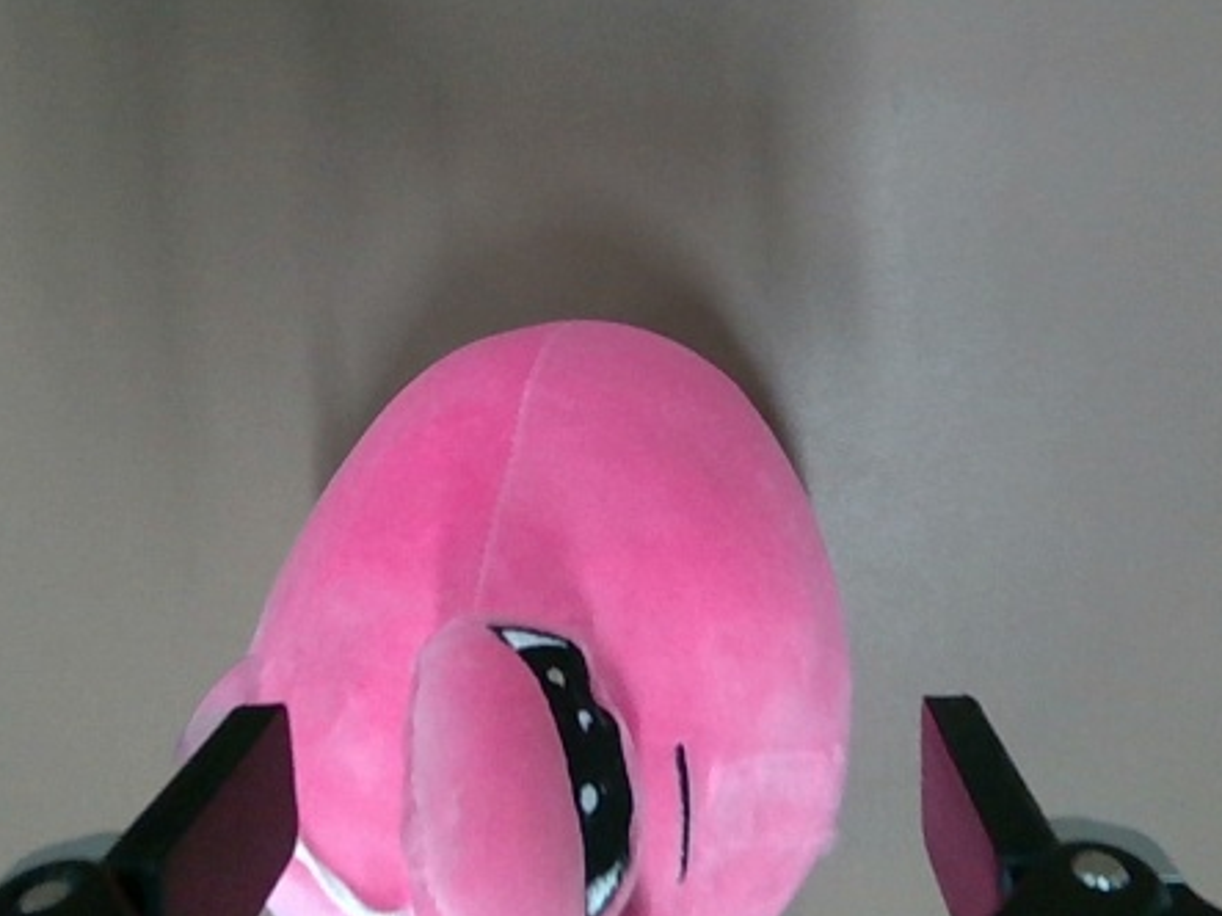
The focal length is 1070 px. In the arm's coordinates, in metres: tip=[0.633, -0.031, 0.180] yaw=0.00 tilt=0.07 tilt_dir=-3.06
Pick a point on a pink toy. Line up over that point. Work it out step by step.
Pink toy: pixel (547, 644)
Spot straight below the gripper: (646, 574)
Offset right in the picture: about -0.016 m
Offset up in the picture: about -0.002 m
Picture right, in the arm's axes = (cos(yaw), sin(yaw)) = (cos(0.00), sin(0.00)) = (1.000, 0.000)
Picture up, in the arm's axes = (-sin(yaw), cos(yaw)) = (0.000, 1.000)
Move = offset right * picture right + offset up * picture up = -0.016 * (1.000, 0.000) + (-0.002) * (0.000, 1.000) = (-0.016, -0.002) m
Target = tip + move = (0.633, -0.031) + (-0.016, -0.002) = (0.617, -0.033) m
Distance to move = sqrt((-0.016)^2 + (-0.002)^2) = 0.016 m
Lined up already (within 0.02 m)? 0.016 < 0.02, so yes
